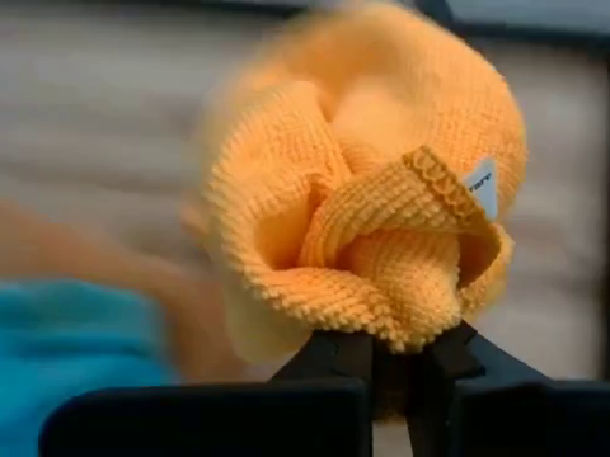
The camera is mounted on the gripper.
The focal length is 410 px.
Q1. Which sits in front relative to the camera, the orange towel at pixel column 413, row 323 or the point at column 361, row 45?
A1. It looks like the orange towel at pixel column 413, row 323 is nearer.

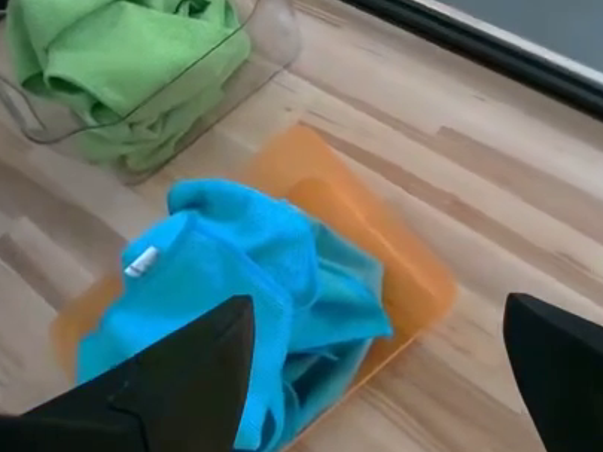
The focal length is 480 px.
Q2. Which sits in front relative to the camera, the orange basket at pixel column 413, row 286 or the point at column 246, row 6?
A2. It looks like the orange basket at pixel column 413, row 286 is nearer.

